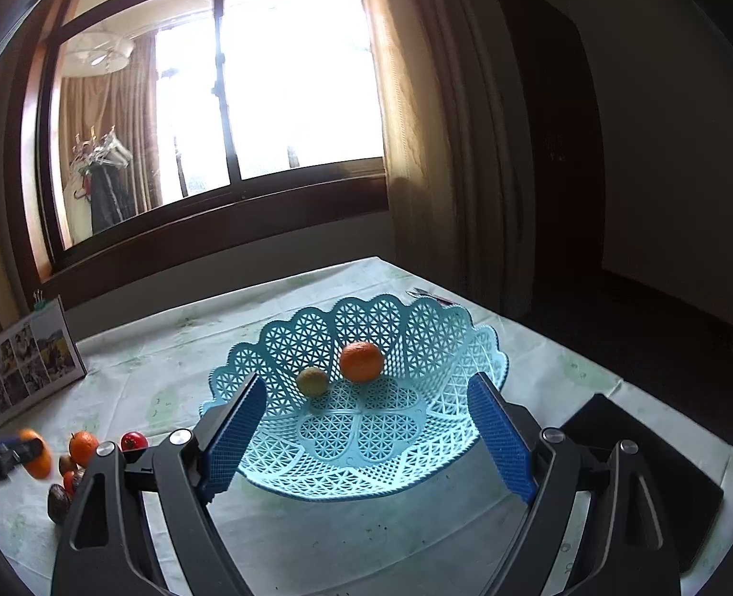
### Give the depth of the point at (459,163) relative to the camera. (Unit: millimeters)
I'd estimate 731 millimeters.

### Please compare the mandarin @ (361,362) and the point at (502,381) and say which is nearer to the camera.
the point at (502,381)

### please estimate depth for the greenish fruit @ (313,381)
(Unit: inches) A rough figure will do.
About 9 inches.

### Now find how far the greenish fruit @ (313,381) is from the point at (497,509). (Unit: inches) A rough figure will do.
About 7 inches, straight-line.

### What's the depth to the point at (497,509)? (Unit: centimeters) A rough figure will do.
Somewhere near 13 centimeters.

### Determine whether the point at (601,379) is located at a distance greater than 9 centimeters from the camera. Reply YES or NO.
YES

